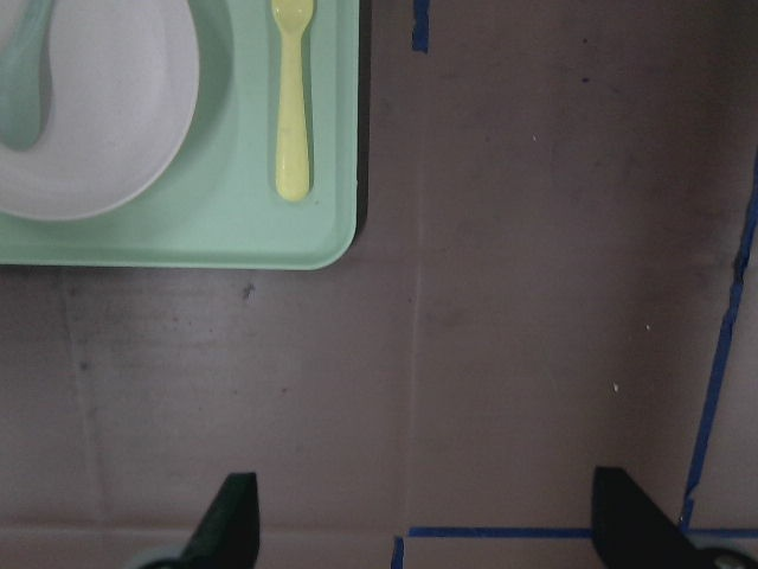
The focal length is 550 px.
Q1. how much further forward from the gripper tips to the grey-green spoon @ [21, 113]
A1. 20.6cm

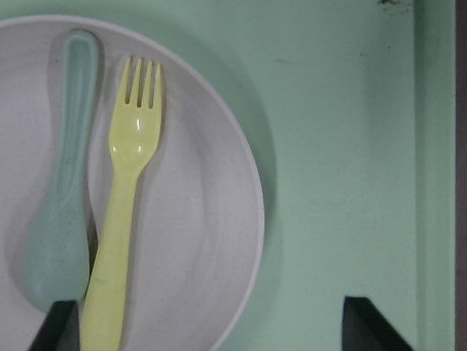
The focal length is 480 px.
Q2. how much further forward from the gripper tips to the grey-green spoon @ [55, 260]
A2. 8.7cm

